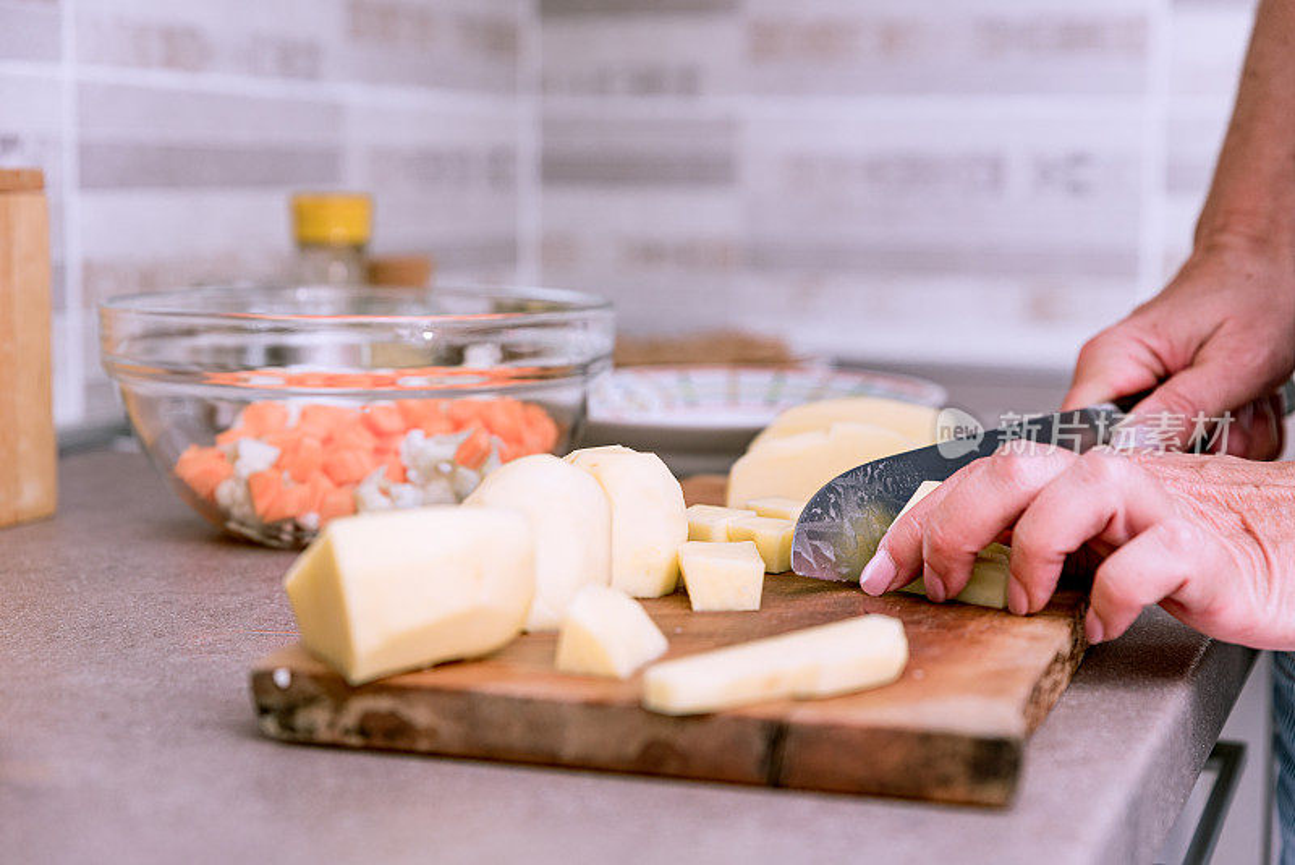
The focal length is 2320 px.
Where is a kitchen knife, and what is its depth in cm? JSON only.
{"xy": [899, 475], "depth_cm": 86.9}
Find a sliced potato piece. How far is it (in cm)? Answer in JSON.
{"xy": [782, 666], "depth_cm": 71.8}
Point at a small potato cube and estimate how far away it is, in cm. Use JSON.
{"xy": [607, 635], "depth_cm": 73.9}
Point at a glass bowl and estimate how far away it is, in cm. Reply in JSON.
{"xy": [347, 392], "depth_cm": 94.3}
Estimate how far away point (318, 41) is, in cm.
155.1
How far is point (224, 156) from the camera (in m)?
1.427
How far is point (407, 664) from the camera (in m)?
0.737
